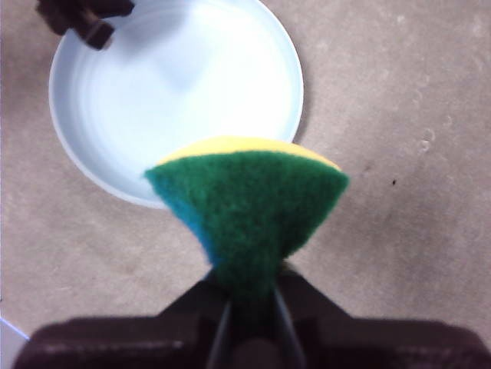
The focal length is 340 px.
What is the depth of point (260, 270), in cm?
9.0
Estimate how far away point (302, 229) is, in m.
0.100
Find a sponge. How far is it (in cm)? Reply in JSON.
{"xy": [253, 197], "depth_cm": 9.0}
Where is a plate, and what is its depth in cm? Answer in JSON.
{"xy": [189, 71], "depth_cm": 31.4}
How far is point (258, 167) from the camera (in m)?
0.091
